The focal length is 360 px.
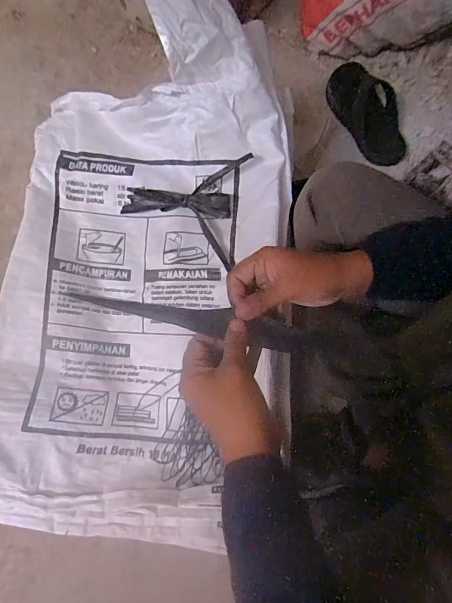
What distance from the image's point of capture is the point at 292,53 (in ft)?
2.939

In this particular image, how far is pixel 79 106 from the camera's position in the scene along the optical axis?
1.879 feet

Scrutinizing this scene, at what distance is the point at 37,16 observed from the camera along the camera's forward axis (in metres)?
1.007

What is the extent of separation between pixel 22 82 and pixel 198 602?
119.1 cm

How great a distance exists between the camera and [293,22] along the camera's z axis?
89.1 centimetres

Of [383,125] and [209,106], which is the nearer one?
[209,106]

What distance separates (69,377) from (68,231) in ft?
0.748

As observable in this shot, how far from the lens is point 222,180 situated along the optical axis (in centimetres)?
54.7

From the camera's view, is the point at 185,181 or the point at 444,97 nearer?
the point at 185,181

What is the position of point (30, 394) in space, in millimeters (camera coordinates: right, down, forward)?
(-270, 129, 495)

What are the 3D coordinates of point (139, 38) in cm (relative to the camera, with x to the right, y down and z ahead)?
(-22.9, -69.5, 94.4)

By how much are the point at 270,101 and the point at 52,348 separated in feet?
1.543

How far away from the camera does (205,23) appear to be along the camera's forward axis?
1.443ft

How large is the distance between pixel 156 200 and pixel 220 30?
0.769ft

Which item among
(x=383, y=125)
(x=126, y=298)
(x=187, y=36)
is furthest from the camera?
(x=383, y=125)

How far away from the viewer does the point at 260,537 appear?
0.279 metres

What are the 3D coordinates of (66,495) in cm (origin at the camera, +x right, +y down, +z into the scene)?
(-21.1, 25.7, 47.3)

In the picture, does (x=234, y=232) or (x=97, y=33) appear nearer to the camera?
(x=234, y=232)

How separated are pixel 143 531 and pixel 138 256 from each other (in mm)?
383

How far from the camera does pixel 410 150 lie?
0.810 meters

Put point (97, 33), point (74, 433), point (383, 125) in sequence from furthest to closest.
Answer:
point (97, 33) → point (383, 125) → point (74, 433)

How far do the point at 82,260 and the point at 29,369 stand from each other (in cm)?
17.8

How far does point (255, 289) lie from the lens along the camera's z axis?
12.76 inches
